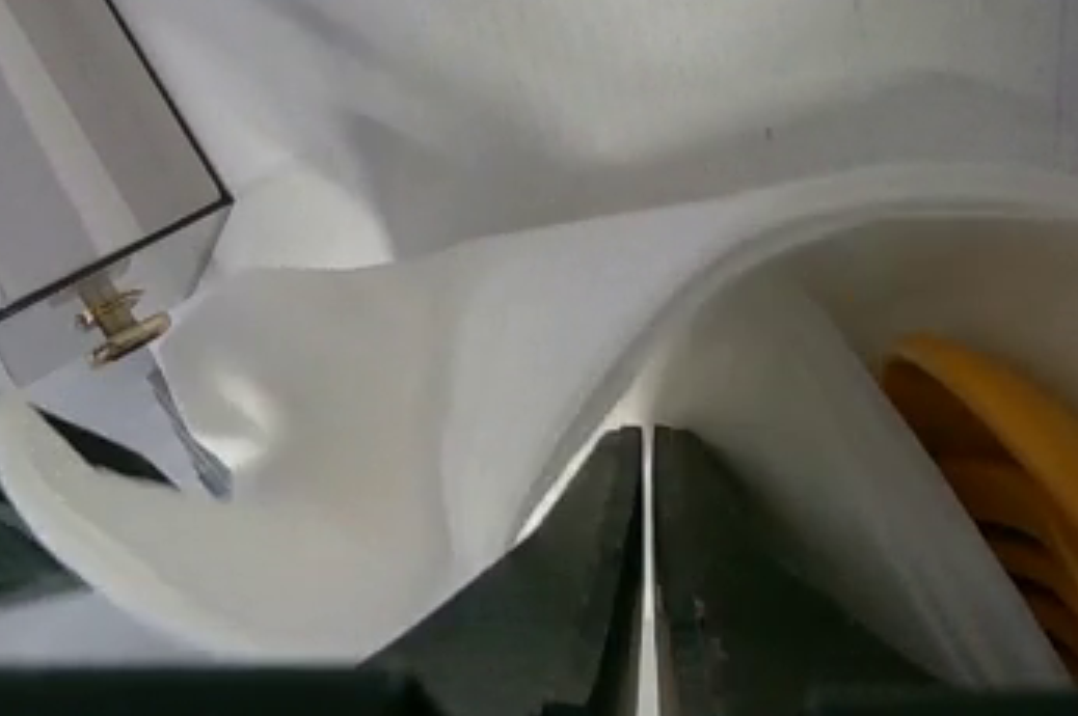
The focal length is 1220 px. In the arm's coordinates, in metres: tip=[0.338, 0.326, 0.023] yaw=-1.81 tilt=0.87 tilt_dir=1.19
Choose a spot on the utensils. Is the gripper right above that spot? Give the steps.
Utensils: pixel (1051, 496)
Going straight down, the gripper lands at: (653, 441)
Offset right in the picture ≈ 0.045 m
Offset up in the picture ≈ 0.025 m (measured parallel to the ground, though from here the point appears below the landing spot)
Picture right, in the arm's axes = (cos(yaw), sin(yaw)) = (cos(-1.81), sin(-1.81)) = (-0.237, -0.972)
Picture up, in the arm's axes = (-sin(yaw), cos(yaw)) = (0.972, -0.237)
Move = offset right · picture right + offset up · picture up = 0.045 · (-0.237, -0.972) + 0.025 · (0.972, -0.237) = (0.014, -0.050) m
New position = tip + move = (0.338, 0.326) + (0.014, -0.050) = (0.352, 0.276) m
Distance to move = √(0.014² + (-0.050)²) = 0.052 m
Lined up (within 0.02 m)? 0.052 ≥ 0.02, so no
